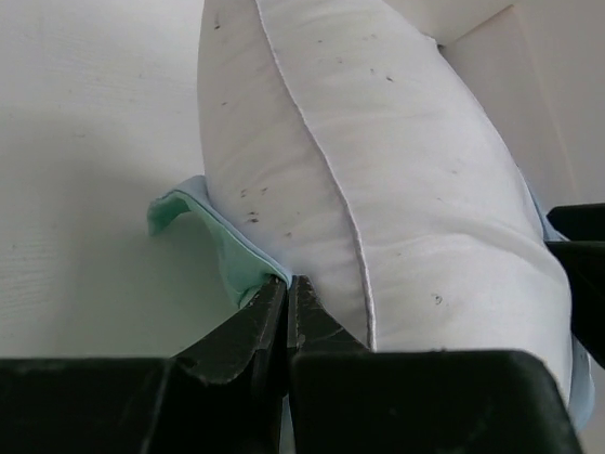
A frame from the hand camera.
distance camera to the spot at <271, 280>: 13 cm.
greater camera distance (the spot at <337, 48>, the spot at <69, 324>): The spot at <69, 324>.
the spot at <86, 152> range from camera: 38 cm.
the spot at <573, 319> depth: 21 cm.
which farther the spot at <508, 7> or the spot at <136, 20>: The spot at <508, 7>.
